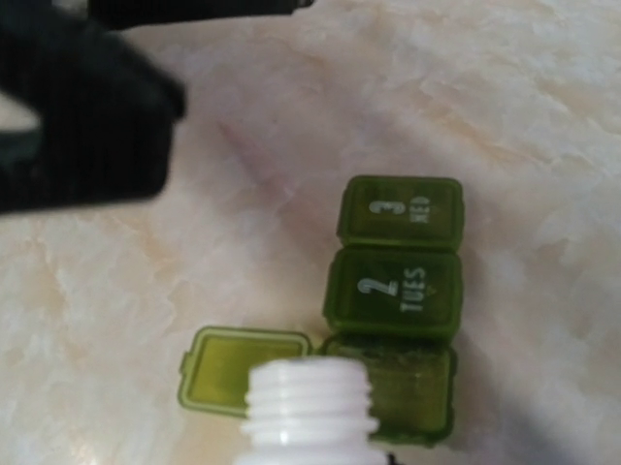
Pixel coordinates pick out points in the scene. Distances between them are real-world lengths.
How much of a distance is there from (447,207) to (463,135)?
0.065 m

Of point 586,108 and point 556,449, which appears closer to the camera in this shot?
point 556,449

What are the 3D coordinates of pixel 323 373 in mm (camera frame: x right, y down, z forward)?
(3, 24, 82)

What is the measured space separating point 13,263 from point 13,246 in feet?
0.036

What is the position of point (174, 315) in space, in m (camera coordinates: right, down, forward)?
(-0.051, 0.032, 0.188)

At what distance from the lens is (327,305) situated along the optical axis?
0.494 ft

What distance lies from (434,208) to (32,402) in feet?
0.559

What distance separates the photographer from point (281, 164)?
222 mm

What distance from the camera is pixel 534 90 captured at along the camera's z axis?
0.217m

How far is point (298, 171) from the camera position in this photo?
0.710 feet

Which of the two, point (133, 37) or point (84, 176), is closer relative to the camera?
point (84, 176)

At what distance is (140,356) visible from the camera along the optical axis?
0.180 metres

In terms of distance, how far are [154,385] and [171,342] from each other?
1.7cm

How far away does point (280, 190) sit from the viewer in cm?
21.3

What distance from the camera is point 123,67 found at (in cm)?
5.0

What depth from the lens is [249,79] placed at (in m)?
0.263

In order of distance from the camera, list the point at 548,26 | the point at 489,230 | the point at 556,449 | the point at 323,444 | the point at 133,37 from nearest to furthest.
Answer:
the point at 323,444
the point at 556,449
the point at 489,230
the point at 548,26
the point at 133,37

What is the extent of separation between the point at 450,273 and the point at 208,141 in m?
0.144

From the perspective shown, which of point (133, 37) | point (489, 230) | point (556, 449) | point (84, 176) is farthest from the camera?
point (133, 37)

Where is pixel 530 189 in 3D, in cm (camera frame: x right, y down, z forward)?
(8.9, -1.7, 18.7)

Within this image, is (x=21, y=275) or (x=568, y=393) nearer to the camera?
(x=568, y=393)

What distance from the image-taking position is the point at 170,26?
320 millimetres
